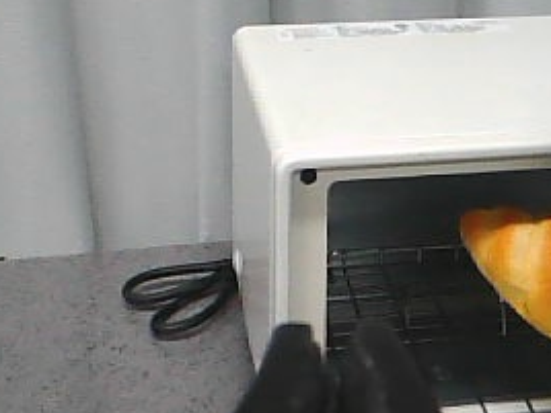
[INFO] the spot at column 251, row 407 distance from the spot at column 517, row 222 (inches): 17.1
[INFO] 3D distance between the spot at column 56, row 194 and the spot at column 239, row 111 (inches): 9.1
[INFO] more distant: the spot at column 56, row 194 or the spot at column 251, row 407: spot at column 56, row 194
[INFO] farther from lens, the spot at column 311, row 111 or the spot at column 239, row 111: spot at column 239, row 111
